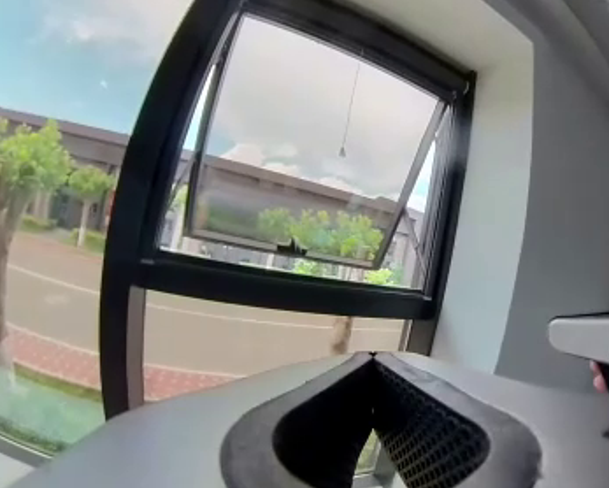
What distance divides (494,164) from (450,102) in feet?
1.04

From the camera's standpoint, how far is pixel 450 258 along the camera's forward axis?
77.8cm

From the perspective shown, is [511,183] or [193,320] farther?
[193,320]

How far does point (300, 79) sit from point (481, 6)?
0.60 metres

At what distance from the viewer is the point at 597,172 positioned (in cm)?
62.8

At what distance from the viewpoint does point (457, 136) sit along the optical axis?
2.521 ft

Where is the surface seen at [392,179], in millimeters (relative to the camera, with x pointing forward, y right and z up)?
(971, 336, 251)

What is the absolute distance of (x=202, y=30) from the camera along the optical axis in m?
0.57

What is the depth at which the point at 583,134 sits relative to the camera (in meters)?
0.58

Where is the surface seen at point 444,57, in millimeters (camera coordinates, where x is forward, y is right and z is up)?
(733, 476, 685)

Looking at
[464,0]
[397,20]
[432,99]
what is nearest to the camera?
[464,0]

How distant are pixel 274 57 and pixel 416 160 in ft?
2.11

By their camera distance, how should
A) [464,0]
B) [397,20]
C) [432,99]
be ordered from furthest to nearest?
[432,99] > [397,20] > [464,0]

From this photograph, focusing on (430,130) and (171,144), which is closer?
(171,144)

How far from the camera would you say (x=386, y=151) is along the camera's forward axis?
3.044ft

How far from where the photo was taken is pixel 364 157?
0.92 metres

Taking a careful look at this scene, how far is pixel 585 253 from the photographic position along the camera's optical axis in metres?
0.62

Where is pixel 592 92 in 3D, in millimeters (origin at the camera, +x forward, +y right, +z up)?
(601, 1194, 660)

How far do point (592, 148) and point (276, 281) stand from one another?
4.142 feet

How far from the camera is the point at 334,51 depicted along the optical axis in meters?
0.77

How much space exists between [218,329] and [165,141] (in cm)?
53.3

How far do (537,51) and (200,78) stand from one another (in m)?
1.01

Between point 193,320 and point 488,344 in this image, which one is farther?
point 193,320
